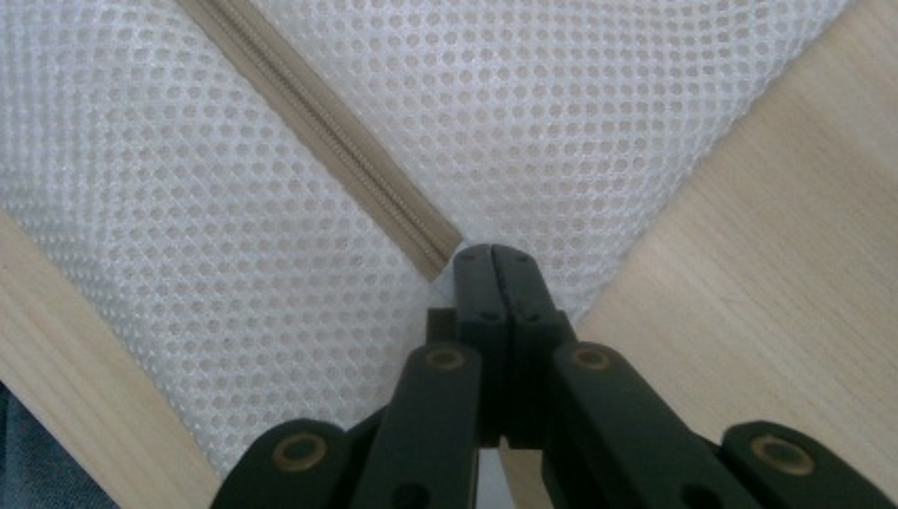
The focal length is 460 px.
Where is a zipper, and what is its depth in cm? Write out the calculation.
Position in the image: (342, 138)
Edge pixels: (304, 141), (344, 104)
Size in pixels = √((344 − 304)² + (141 − 104)²) = 54 px
Real size ≈ 1.4 cm
Distance = focal length × real size / size in pixels = 460 × 1.4 / 54 = 11.9 cm
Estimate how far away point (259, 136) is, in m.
0.112
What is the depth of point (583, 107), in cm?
11.1
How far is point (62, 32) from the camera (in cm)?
11.1
